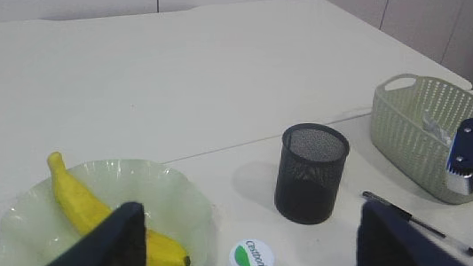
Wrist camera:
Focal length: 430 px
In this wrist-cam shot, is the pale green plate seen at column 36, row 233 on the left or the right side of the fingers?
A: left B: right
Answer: A
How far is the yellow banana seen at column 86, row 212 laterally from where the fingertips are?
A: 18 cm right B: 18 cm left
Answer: B
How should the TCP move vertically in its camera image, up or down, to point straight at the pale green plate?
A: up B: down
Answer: B
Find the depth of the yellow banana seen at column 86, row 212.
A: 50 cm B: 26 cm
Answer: A
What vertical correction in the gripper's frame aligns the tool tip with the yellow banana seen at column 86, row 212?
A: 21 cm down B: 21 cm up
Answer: A
